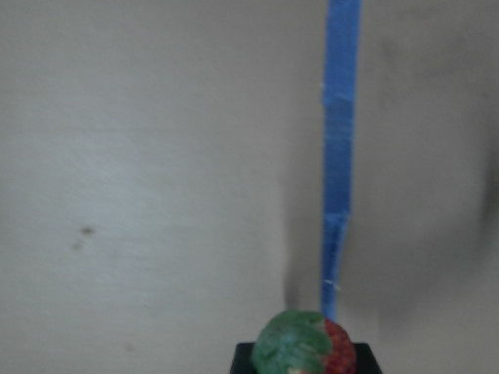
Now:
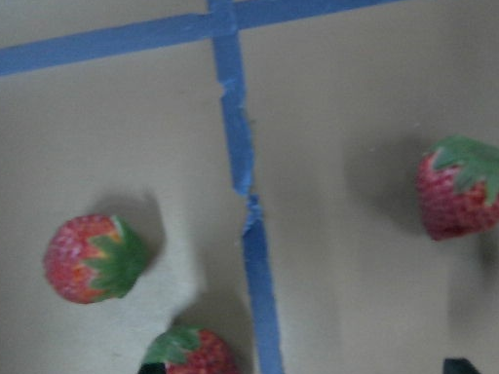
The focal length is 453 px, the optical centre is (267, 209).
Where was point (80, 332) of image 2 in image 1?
out of view
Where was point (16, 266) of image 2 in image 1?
out of view
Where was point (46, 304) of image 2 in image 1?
out of view
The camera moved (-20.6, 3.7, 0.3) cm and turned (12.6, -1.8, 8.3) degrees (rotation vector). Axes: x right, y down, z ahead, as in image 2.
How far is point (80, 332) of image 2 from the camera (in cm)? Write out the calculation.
Same point in image 1: out of view, so can't triangulate
Depth by eye ≈ 17.8 cm
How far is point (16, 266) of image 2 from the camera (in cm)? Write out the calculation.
Same point in image 1: out of view, so can't triangulate
Depth by eye ≈ 17.6 cm
